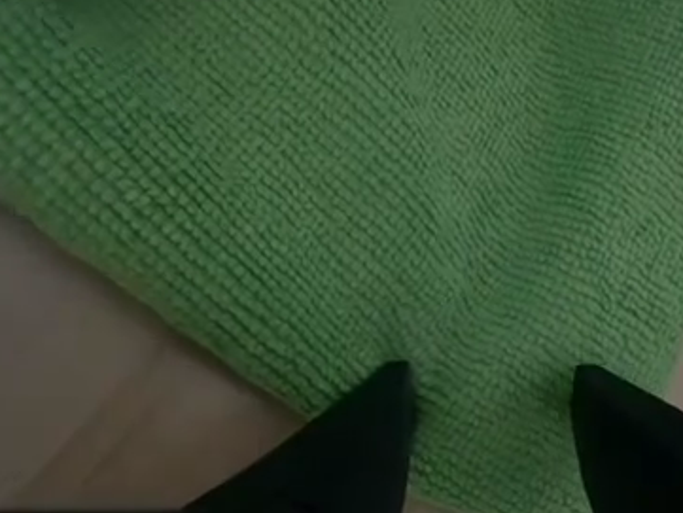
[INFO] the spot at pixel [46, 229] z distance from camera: 8 centimeters
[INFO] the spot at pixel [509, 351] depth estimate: 10 centimeters
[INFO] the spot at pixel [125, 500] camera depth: 8 centimeters
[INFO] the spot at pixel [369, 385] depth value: 9 centimeters
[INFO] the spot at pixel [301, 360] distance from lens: 9 centimeters
